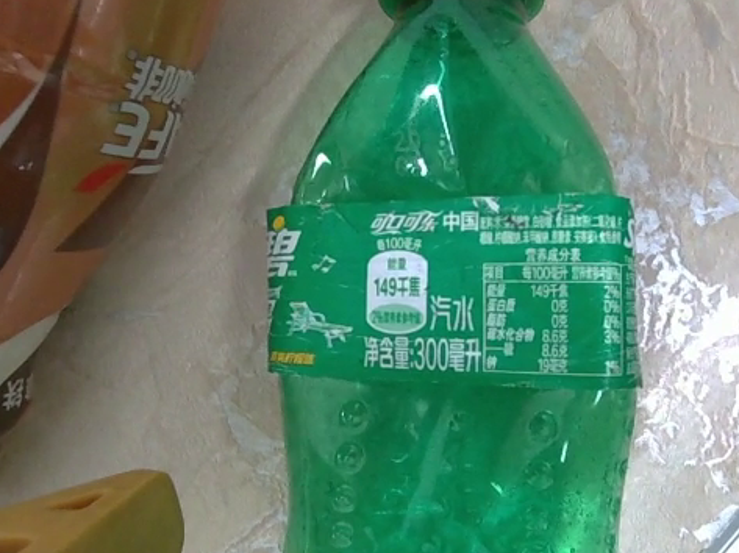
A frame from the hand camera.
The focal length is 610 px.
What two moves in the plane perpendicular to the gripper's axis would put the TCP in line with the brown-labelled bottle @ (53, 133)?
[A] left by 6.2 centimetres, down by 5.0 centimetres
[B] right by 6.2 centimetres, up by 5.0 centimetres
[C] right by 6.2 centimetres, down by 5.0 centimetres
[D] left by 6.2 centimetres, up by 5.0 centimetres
[D] left by 6.2 centimetres, up by 5.0 centimetres

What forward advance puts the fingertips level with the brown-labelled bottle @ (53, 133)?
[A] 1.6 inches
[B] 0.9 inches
[B] 0.9 inches

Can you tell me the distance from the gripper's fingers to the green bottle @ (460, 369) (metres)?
0.020 metres

